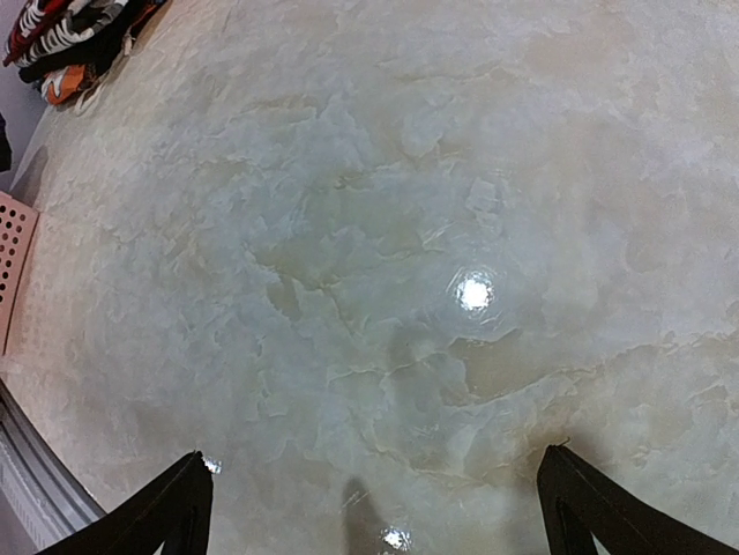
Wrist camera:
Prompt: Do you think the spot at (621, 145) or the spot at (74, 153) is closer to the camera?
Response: The spot at (621, 145)

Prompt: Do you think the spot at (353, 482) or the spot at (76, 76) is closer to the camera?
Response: The spot at (353, 482)

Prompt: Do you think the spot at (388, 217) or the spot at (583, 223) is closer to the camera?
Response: The spot at (583, 223)

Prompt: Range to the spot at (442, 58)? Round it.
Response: Around 0.21 metres

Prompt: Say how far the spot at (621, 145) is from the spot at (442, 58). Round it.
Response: Around 0.12 metres

